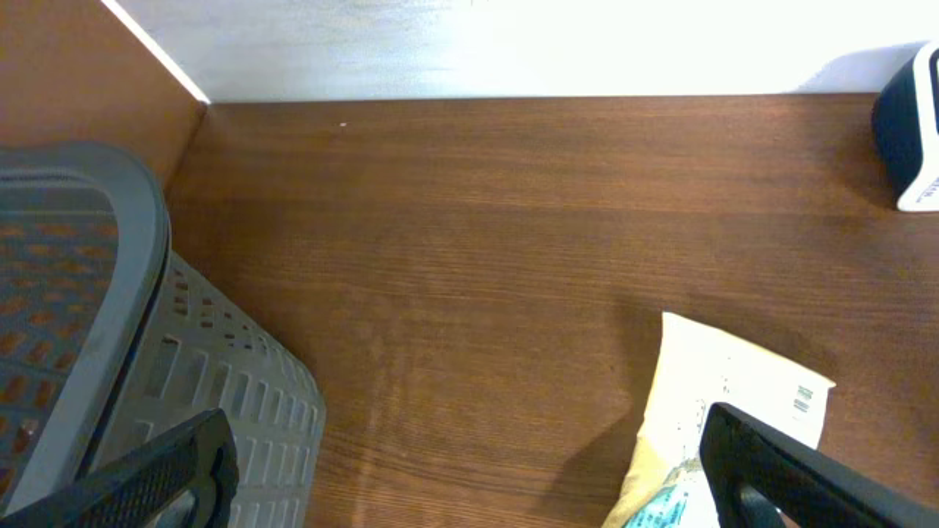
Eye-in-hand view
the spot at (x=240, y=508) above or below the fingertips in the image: Below
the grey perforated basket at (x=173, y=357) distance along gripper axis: 4.3 in
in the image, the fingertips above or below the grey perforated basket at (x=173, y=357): Below
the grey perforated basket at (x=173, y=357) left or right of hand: Left
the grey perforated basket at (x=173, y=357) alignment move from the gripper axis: 5.5 in left / 2.5 in down
